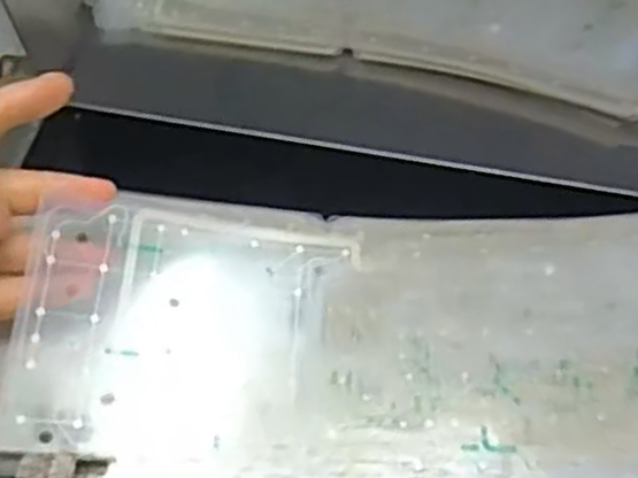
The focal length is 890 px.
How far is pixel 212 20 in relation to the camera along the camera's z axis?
0.458 m

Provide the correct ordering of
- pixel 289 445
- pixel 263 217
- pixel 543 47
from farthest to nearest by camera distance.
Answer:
1. pixel 543 47
2. pixel 263 217
3. pixel 289 445

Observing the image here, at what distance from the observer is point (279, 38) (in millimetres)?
452

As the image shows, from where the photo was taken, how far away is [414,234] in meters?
0.366

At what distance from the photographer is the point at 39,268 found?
1.058 feet

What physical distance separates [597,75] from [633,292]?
129 millimetres

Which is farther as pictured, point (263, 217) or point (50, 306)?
point (263, 217)

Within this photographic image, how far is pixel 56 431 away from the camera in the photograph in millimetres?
319

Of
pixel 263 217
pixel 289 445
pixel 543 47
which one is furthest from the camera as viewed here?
pixel 543 47

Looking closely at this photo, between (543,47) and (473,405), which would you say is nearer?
(473,405)

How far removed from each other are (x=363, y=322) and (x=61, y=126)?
0.190m

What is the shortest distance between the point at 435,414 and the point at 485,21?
0.732ft

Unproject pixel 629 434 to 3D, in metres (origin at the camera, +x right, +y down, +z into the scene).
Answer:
(0.115, 0.072, 0.320)

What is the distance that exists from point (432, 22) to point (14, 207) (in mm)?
229

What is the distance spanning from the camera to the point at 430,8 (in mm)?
453

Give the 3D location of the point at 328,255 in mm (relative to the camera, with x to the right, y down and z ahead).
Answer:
(5, 7, 358)

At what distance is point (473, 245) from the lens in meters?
0.361

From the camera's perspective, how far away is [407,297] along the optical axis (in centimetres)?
34.9

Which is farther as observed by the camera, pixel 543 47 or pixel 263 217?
pixel 543 47

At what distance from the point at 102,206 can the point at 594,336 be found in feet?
0.632

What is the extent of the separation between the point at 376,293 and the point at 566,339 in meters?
0.076

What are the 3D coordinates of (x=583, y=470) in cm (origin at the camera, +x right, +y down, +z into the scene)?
(9.5, 8.3, 31.3)

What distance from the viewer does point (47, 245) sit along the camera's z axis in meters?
0.324
